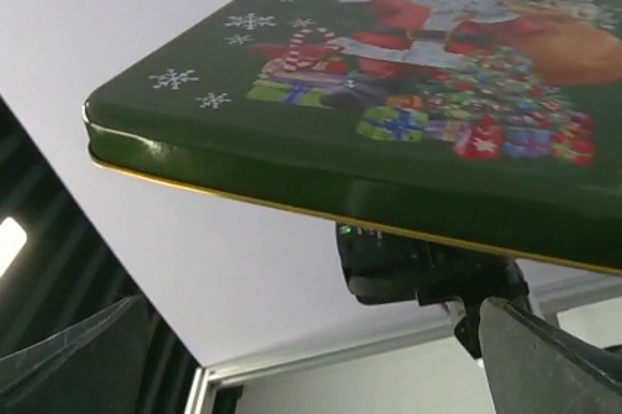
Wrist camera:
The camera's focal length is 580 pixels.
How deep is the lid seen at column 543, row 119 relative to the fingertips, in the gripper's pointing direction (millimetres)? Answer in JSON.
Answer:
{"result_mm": 50}
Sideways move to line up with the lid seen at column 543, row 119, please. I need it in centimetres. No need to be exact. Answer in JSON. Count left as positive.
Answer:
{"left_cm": -7}
